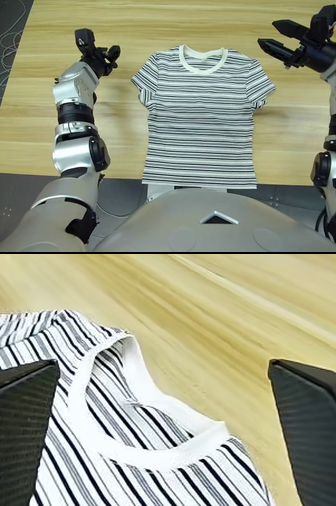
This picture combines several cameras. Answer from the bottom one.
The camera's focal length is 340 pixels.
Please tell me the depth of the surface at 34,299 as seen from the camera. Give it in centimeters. 41.6cm
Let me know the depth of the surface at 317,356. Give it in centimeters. 34.2cm
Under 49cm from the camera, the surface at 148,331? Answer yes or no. yes
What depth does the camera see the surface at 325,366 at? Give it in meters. 0.331m
